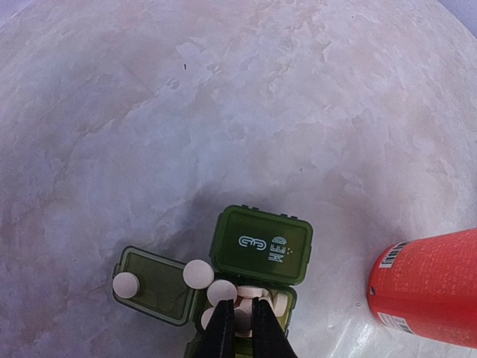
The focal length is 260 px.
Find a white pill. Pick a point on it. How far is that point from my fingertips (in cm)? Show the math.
Where the fingertips would meet: at (242, 309), depth ≈ 9.4 cm
White pill: at (197, 274), depth ≈ 10.1 cm
Ahead = object depth - fingertip depth = 10.1 - 9.4 = 0.7 cm
Right of the fingertips ≈ -1.8 cm
Down from the fingertips ≈ -1.2 cm
Total distance = √(ahead² + right² + down²) = √(0.7² + (-1.8)² + (-1.2)²) = 2.3 cm
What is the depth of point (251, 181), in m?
0.141
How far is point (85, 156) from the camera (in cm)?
13.5
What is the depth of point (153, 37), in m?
0.165
